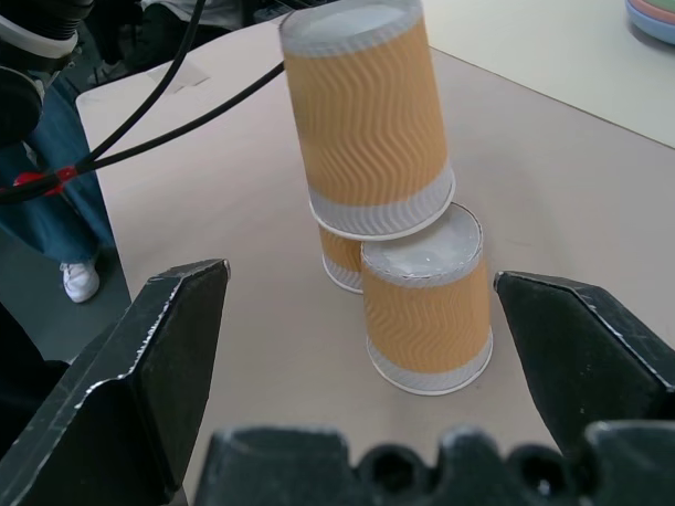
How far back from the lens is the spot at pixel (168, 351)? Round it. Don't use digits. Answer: Six centimetres
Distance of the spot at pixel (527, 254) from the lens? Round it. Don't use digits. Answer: Twenty-eight centimetres
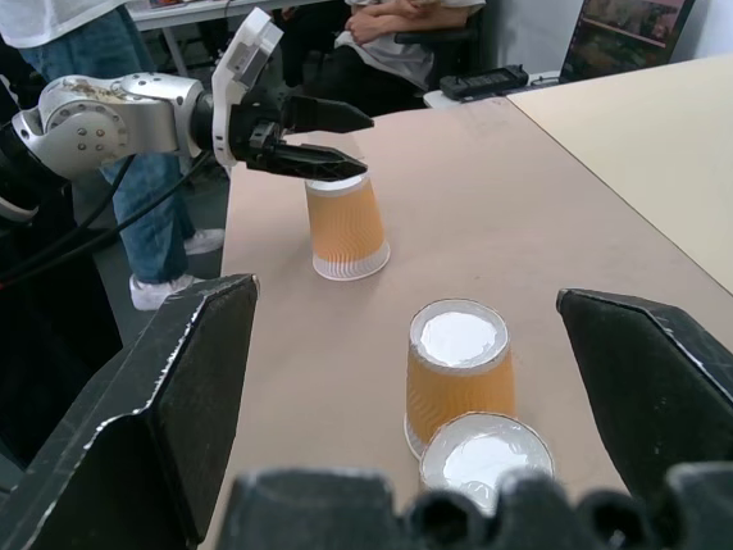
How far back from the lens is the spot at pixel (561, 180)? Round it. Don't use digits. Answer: Fifty-three centimetres
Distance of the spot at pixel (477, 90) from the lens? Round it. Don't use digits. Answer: One hundred six centimetres
